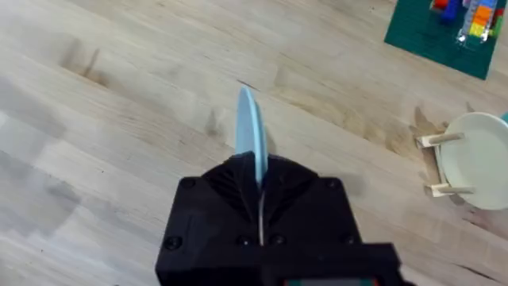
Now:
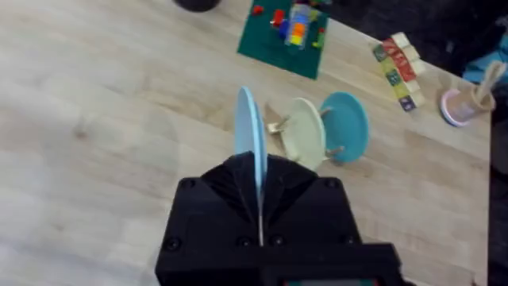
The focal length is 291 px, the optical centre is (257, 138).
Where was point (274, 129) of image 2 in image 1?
[428, 142]
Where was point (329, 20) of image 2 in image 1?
out of view
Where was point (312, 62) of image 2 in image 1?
[484, 56]
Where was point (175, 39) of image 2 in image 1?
[312, 25]
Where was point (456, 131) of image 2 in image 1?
out of view
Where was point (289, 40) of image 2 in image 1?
[467, 30]
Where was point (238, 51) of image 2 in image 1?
[385, 40]
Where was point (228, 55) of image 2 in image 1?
[372, 45]
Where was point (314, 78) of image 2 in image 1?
[483, 77]
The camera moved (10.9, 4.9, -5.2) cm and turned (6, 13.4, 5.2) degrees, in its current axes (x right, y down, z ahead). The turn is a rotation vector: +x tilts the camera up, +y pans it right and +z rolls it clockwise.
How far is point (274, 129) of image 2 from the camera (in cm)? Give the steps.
Match in image 1: (428, 142)
Lens distortion: small
Corrected for the turn = (428, 142) rotated by (-6, -13.4, -5.2) degrees = (348, 160)
Disparity in x = 348 - 274 = 74 px
Pixels from centre = 348 - 257 = 91 px
Depth = (focal length * move right - pixels from centre * move ahead) / disparity = (291 * 10.9 - 91 * (-5.2)) / 74 = (3171.9 - (-473.2)) / 74 = 3645.1 / 74 = 49.3 cm
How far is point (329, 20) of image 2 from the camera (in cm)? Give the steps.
Match in image 1: out of view, so can't triangulate
Depth ~ 60.7 cm
